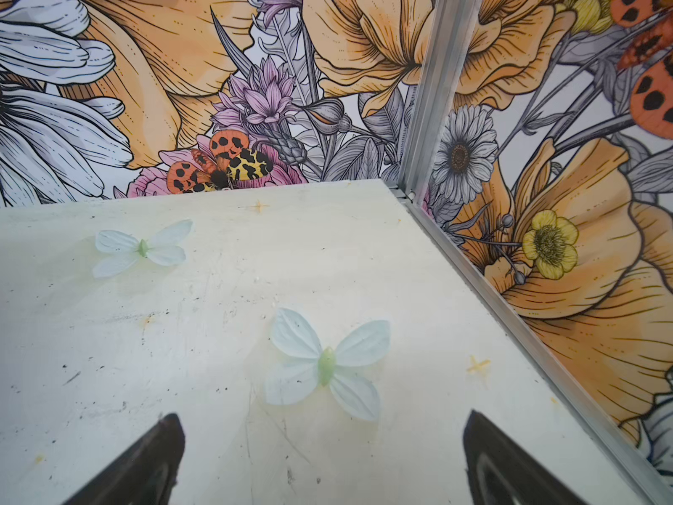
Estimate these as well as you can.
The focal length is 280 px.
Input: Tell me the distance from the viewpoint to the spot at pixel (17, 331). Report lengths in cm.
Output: It's roughly 22.1 cm from the lens.
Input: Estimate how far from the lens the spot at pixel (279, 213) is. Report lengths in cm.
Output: Roughly 38.1 cm from the viewpoint.
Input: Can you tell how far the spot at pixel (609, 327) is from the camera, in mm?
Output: Roughly 258 mm from the viewpoint.
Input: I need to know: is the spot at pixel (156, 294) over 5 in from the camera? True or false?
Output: True.
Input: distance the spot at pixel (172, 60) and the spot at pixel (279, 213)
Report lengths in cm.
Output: About 20.4 cm, straight-line.
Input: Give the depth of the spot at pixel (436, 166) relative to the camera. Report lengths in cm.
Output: Approximately 46.5 cm.
